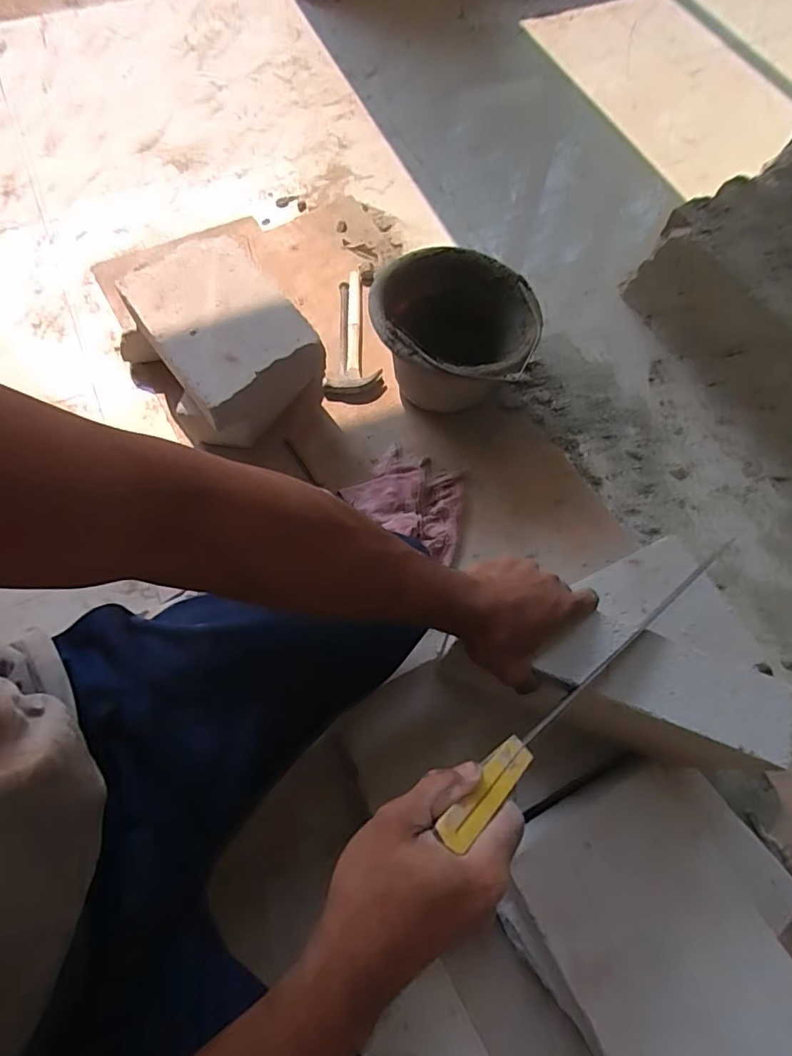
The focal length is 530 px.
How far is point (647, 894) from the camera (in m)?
0.478
